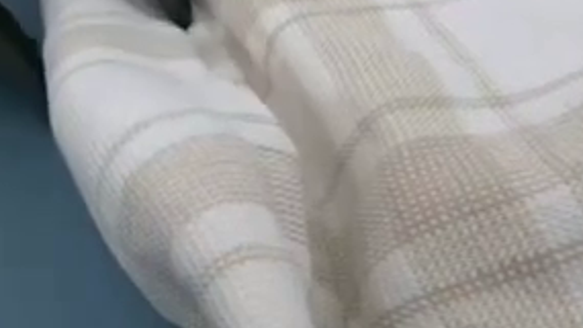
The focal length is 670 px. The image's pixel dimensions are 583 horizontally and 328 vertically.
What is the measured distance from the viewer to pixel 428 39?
154 millimetres

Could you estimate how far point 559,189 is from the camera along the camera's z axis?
0.118 meters

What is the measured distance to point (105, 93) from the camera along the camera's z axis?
0.136m

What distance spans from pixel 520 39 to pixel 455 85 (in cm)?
1.9

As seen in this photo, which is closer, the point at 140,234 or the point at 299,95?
the point at 140,234

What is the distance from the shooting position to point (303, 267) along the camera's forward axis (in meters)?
0.115

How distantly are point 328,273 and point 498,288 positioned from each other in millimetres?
32

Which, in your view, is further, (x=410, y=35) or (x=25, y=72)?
(x=25, y=72)

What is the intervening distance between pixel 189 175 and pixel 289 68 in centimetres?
4.9

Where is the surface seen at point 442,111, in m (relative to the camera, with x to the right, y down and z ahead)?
(0.029, -0.010, 0.136)

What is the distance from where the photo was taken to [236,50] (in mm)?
171

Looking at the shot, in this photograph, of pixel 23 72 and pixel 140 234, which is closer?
pixel 140 234

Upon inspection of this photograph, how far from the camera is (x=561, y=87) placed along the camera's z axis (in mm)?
137

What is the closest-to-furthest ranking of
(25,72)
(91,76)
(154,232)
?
1. (154,232)
2. (91,76)
3. (25,72)

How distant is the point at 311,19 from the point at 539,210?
0.235ft

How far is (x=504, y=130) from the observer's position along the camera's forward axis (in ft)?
0.429

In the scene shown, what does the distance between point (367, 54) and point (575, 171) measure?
2.01 inches

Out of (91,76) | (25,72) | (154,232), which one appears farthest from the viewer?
(25,72)

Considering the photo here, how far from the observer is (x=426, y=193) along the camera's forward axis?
12.0 centimetres

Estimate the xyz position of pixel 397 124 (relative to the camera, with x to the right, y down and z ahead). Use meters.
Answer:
(0.020, -0.007, 0.132)

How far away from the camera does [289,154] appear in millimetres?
141

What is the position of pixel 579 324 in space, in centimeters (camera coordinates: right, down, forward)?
(4.5, 2.5, 10.7)
